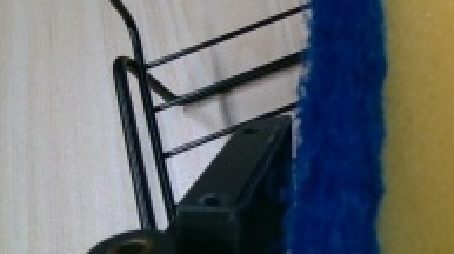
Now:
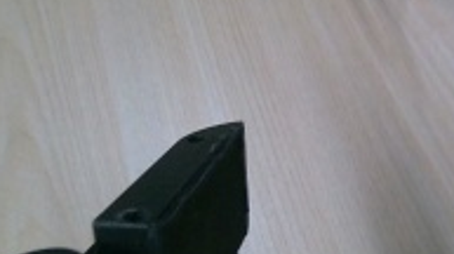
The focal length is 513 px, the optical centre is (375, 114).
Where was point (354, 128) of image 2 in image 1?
out of view
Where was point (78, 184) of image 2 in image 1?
out of view
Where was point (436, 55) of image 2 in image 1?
out of view
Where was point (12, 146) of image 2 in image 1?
out of view
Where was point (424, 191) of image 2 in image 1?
out of view
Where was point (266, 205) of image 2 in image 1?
out of view
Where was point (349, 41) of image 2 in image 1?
out of view
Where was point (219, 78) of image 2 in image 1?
out of view
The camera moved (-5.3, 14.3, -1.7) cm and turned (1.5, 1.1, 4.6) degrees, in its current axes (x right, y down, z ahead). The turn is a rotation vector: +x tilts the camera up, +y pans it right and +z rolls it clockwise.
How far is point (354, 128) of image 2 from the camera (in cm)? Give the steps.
Same point in image 1: out of view, so can't triangulate
Depth by eye ≈ 17.0 cm
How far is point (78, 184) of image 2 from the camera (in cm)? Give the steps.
Same point in image 1: out of view, so can't triangulate
Depth by eye ≈ 17.5 cm
